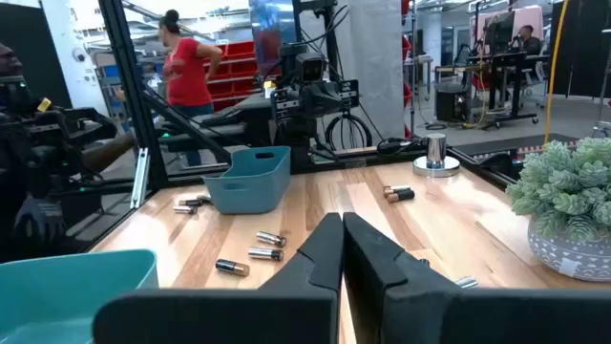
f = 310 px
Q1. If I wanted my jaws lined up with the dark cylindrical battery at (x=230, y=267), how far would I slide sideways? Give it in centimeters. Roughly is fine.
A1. Laterally, the dark cylindrical battery at (x=230, y=267) lies away from the gripper tips by 12 centimeters to the left.

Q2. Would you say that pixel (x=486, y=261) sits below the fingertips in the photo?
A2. Yes.

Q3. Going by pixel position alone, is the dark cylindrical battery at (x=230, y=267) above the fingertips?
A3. No.

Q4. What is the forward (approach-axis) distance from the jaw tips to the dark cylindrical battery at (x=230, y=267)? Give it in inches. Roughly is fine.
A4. In the pointing direction, the distance still to close between the jaws and the dark cylindrical battery at (x=230, y=267) is 10 inches.

